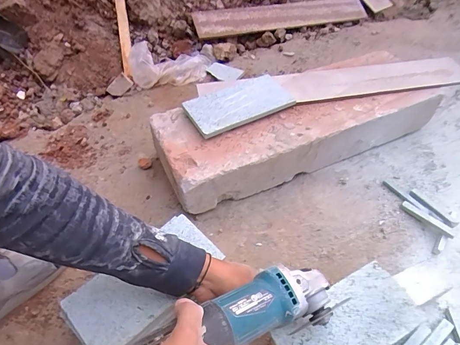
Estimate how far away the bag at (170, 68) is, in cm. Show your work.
Edge pixels: (128, 58), (206, 75)
True size ≈ 22.1 cm
Size in the image = √((206 − 128)² + (75 − 58)²) = 80 px
Focal length ≈ 320 px
Distance = focal length × true size / size in the image = 320 × 22.1 / 80 = 88.4 cm
